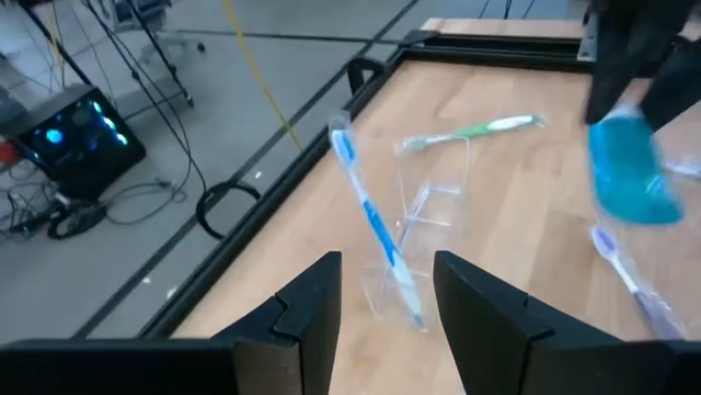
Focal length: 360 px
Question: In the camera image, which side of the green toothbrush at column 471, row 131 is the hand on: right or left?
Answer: Left.

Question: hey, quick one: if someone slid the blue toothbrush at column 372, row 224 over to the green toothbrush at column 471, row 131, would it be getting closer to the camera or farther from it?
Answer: Farther.

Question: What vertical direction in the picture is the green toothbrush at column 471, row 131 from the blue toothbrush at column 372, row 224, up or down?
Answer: Up.

